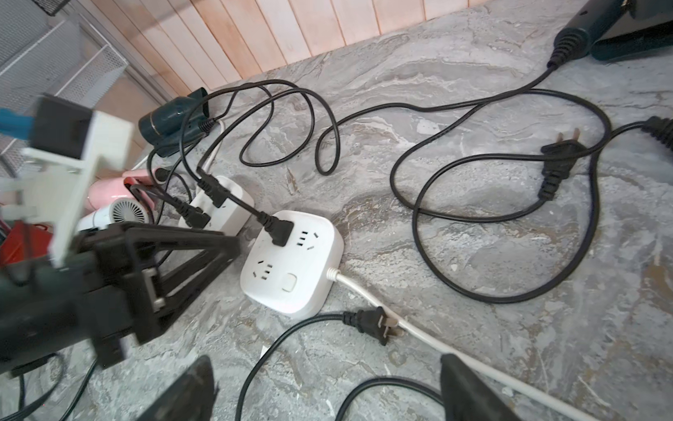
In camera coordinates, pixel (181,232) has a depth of 20 cm.
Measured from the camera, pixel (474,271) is 23 cm away.
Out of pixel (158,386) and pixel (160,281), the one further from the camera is pixel (158,386).
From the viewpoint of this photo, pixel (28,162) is 16 cm away.
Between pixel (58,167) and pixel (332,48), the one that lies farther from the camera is pixel (332,48).
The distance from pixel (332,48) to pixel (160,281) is 52 cm.
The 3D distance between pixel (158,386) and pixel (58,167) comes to 26 cm.
